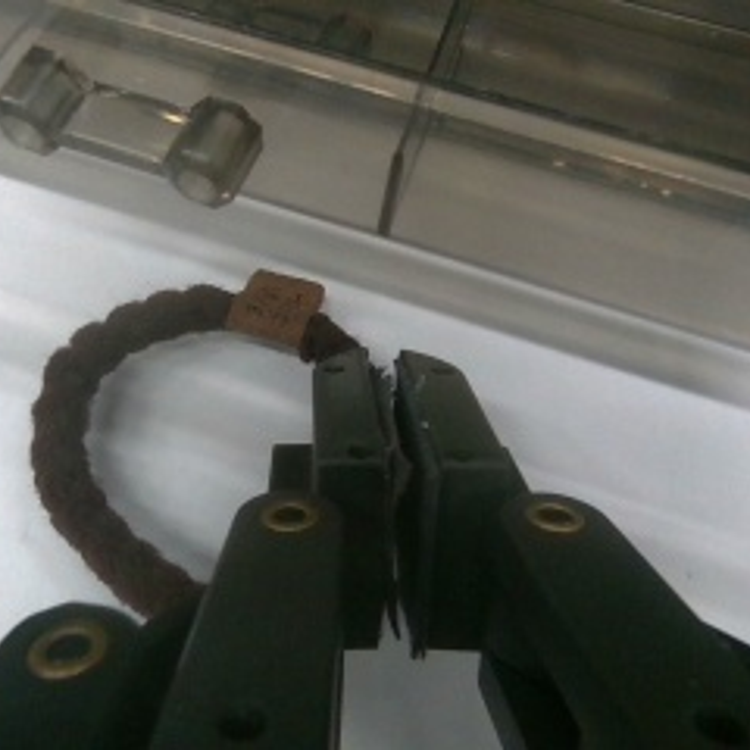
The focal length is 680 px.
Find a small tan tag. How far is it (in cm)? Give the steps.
Position in the image: (273, 310)
Opposite edges: (238, 295), (309, 317)
Size in the image = √((309 − 238)² + (317 − 295)²) = 74 px
True size ≈ 1.2 cm
Distance = focal length × true size / size in the image = 680 × 1.2 / 74 = 11.0 cm
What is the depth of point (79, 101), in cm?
8.9
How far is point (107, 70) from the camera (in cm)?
8.8
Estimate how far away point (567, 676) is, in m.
0.055
